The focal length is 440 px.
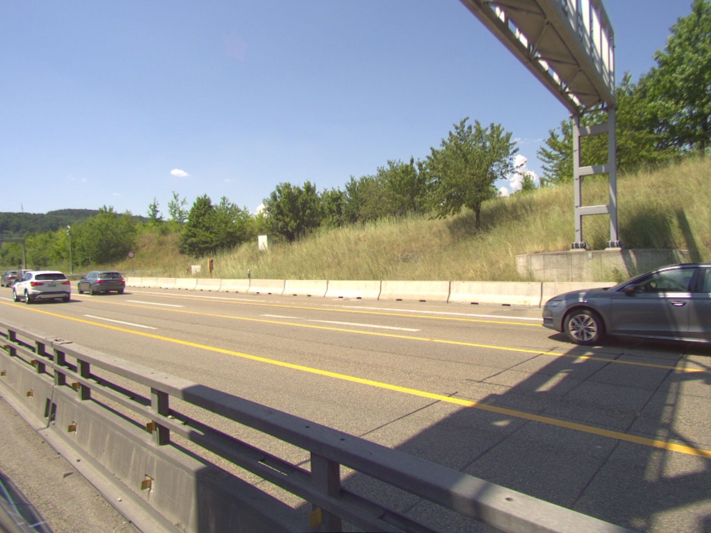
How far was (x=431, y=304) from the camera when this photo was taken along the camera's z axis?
17554mm

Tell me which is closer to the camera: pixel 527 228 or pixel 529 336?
pixel 529 336

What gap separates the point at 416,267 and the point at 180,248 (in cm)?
5474

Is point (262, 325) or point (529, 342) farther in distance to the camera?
point (262, 325)

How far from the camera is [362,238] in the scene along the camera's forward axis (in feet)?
97.6

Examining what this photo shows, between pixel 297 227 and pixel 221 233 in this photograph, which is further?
pixel 221 233

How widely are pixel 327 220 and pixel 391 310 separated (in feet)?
123

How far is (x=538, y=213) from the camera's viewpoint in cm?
2193

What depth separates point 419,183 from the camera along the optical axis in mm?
29527

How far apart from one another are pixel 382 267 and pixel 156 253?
5715cm

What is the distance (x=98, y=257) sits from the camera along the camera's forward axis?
69986 millimetres

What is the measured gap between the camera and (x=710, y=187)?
17882 millimetres

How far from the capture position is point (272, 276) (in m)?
30.0

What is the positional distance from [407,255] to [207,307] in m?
11.4

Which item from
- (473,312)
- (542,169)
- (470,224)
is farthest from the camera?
(542,169)

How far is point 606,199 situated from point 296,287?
15.1 meters

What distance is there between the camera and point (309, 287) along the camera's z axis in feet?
75.3

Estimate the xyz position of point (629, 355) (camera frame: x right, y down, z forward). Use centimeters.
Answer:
(446, 141, 725)

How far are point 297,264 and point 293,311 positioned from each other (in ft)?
42.3

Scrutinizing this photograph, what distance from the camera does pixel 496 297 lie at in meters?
15.9

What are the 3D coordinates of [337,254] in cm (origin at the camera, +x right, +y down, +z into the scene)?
(-112, -72, 2821)

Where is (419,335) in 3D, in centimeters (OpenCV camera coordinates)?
(142, 147, 977)

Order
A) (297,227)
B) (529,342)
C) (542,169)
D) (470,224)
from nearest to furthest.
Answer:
(529,342) < (470,224) < (542,169) < (297,227)
